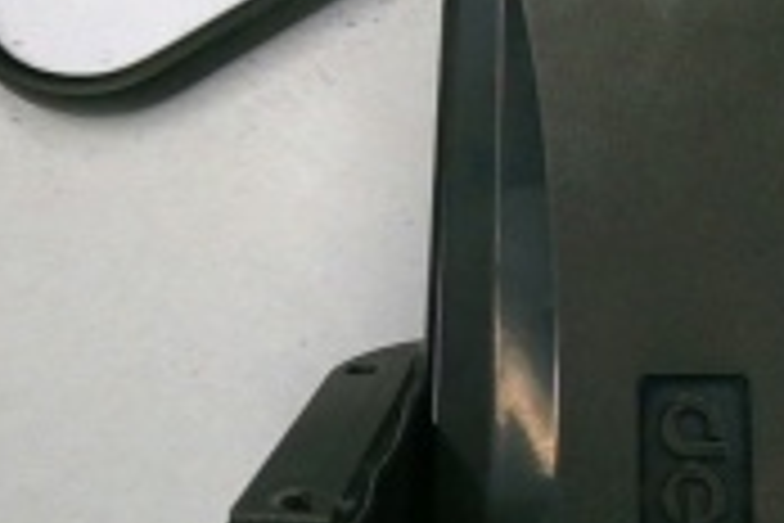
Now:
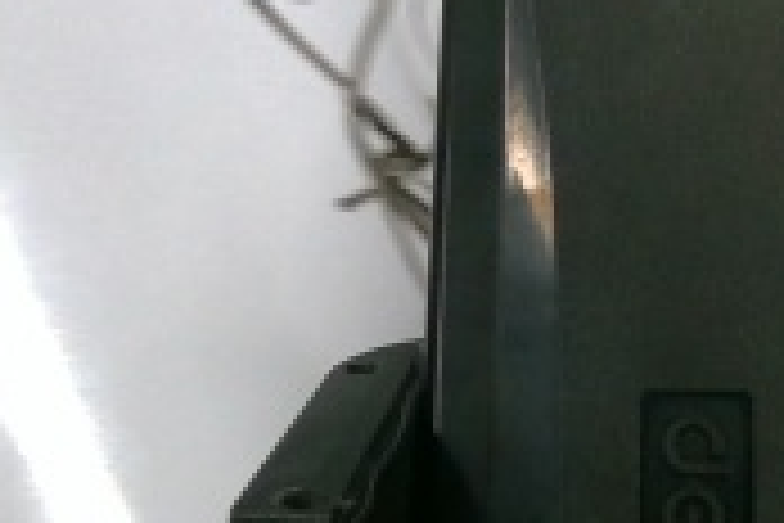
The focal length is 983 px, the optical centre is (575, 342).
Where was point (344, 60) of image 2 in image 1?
out of view
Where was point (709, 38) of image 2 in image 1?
moved
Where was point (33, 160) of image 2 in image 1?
out of view
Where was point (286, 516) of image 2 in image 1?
on the gripper
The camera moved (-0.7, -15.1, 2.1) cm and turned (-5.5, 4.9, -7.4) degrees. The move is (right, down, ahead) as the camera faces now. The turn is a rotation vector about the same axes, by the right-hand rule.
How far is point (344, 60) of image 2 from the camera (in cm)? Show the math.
In image 1: out of view, so can't triangulate
Estimated depth ~ 12.2 cm
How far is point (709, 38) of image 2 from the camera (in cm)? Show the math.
In image 1: it moved, so can't triangulate
Estimated depth ~ 8.0 cm
